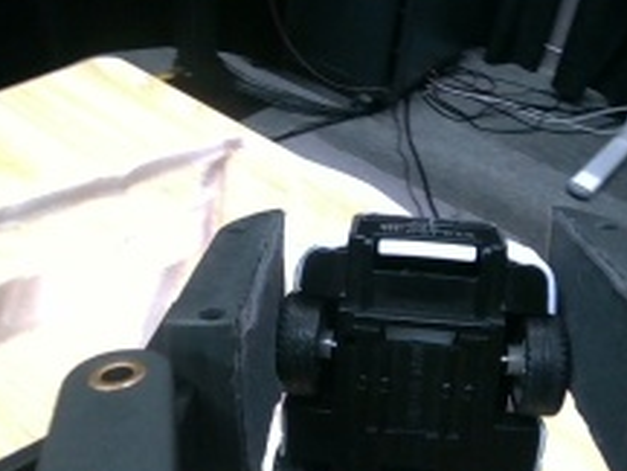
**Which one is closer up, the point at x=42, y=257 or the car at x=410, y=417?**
car

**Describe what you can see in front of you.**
A toy car with a black underside and black wheels is between my dark gripper fingers, with its underside facing me. Behind it is a light wooden table with something pale and see-through on its left side. Beyond the table, cables run across a grey floor in front of dark fabric or furniture.

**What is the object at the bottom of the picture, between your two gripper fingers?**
It is a toy car, seen from its black underside.

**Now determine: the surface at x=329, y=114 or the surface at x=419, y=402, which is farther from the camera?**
surface at x=329, y=114

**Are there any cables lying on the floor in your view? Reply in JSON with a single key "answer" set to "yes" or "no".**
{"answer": "yes"}

